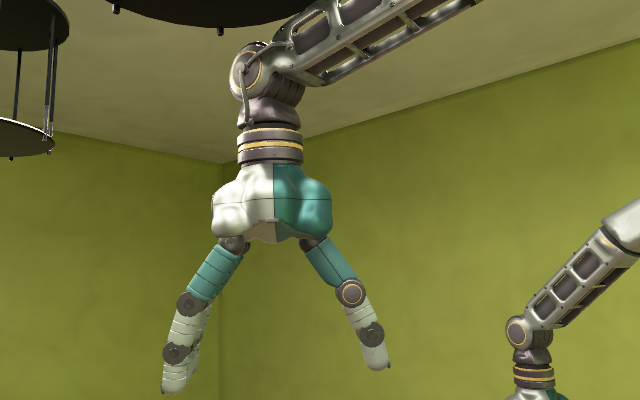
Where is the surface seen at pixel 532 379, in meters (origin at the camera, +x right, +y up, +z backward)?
(0.456, -0.385, -0.971)

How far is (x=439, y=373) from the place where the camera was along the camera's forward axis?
140.48 inches

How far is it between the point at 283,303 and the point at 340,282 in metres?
4.353

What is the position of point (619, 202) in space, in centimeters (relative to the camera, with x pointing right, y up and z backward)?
(191.9, -1.6, -290.2)

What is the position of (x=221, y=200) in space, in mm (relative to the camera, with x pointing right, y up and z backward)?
(-117, -1, -539)

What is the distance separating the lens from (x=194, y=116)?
404.6 centimetres

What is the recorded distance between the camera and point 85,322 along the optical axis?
13.961 ft

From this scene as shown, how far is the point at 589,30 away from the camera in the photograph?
2.813 m

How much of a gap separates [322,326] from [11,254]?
282.0 centimetres

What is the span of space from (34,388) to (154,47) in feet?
10.196

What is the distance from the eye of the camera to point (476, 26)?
2722mm

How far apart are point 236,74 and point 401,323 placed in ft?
11.740

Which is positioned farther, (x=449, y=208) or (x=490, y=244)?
(x=449, y=208)

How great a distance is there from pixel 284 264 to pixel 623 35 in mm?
3475

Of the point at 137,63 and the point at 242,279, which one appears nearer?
the point at 137,63

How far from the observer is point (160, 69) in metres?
3.130

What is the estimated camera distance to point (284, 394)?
4622 mm

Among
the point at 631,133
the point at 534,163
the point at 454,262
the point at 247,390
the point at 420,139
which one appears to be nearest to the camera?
the point at 631,133

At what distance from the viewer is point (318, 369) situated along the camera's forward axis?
171.92 inches

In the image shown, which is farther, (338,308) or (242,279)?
(242,279)

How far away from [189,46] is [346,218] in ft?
7.104

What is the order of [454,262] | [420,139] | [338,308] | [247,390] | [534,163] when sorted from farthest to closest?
[247,390] → [338,308] → [420,139] → [454,262] → [534,163]

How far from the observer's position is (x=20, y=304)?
152.81 inches
